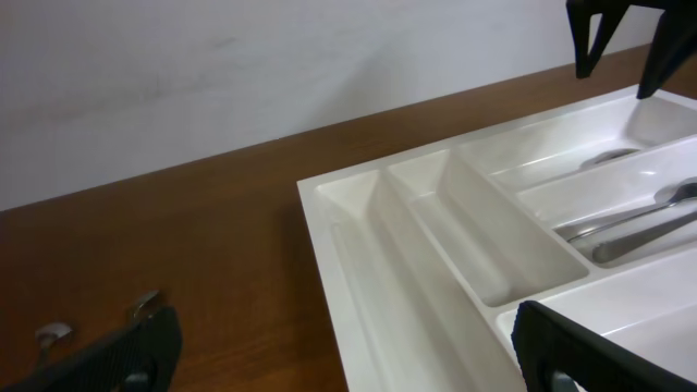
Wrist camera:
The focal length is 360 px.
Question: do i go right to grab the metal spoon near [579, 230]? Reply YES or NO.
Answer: YES

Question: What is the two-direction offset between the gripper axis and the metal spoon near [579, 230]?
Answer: 20.8 cm to the right / 9.5 cm down

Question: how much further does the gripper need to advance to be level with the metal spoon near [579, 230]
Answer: 20.2 cm

